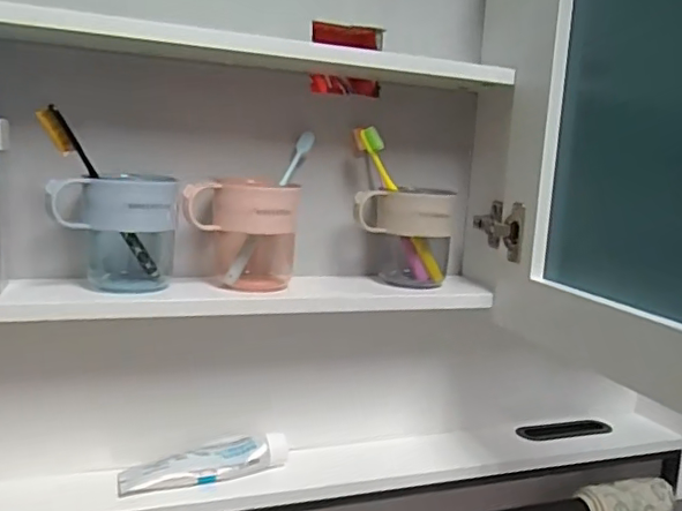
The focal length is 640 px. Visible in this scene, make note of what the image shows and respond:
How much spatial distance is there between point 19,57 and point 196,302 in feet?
0.965

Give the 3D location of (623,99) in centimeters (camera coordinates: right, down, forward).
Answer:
(27.2, -15.0, 61.2)

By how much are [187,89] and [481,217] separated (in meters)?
0.349

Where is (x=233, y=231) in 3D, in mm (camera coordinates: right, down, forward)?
(-104, -24, 629)

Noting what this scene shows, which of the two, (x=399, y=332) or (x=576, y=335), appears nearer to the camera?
(x=576, y=335)

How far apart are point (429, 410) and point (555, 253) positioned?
0.318 meters

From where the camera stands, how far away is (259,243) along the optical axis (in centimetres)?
64.0

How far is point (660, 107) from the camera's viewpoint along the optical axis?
56.5 centimetres

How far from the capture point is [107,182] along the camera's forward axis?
567 mm

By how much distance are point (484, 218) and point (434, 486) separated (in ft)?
0.999

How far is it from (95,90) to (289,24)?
0.723 ft

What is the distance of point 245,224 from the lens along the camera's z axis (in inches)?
24.83

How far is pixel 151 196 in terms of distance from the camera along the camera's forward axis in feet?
1.901

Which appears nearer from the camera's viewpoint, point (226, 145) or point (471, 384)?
point (226, 145)

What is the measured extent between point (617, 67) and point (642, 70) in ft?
0.115

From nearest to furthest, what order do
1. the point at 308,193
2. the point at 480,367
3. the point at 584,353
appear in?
the point at 584,353, the point at 308,193, the point at 480,367

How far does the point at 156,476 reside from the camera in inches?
24.98

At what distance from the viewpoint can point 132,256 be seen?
612mm

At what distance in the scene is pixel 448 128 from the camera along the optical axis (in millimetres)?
742

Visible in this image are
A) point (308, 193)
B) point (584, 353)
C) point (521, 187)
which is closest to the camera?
point (584, 353)

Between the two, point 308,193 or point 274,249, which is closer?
point 274,249

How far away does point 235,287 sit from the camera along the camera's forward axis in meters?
0.639

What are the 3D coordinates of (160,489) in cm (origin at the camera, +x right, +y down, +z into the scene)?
(-17.4, 22.6, 62.8)
